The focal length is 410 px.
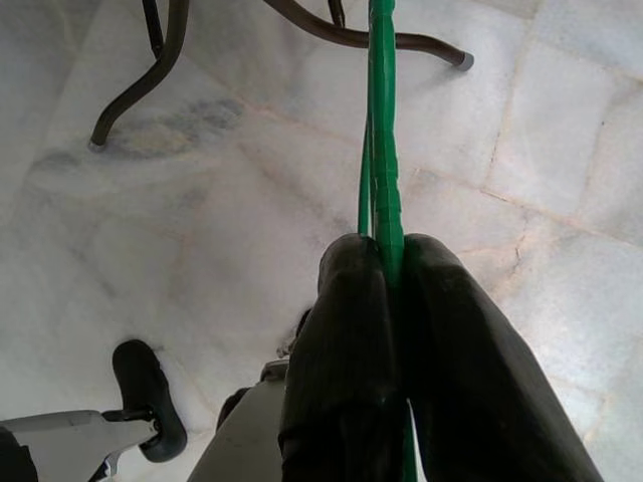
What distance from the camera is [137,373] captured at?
23.91 inches

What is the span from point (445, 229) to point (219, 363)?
0.40 metres

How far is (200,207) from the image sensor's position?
0.64 meters

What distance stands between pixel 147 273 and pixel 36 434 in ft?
0.95

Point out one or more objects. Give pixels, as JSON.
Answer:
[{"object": "thin green hanger", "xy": [382, 121]}]

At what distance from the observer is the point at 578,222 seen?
60.1 cm

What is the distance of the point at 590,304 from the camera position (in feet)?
1.95

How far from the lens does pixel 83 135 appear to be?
2.173ft

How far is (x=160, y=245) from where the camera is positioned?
2.089 ft

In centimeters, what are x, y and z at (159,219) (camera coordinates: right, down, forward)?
(-25.7, -2.9, 64.1)

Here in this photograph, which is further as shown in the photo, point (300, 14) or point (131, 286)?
point (131, 286)

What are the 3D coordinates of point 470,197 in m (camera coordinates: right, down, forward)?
(0.225, -0.061, 0.611)

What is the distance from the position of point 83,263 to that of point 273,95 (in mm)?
404

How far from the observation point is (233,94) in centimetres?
64.6

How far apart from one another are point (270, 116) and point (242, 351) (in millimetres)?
366

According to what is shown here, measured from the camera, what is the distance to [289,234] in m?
0.62

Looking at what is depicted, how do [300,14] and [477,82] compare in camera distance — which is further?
[477,82]

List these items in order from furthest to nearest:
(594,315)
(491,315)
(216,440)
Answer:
(594,315) > (216,440) > (491,315)
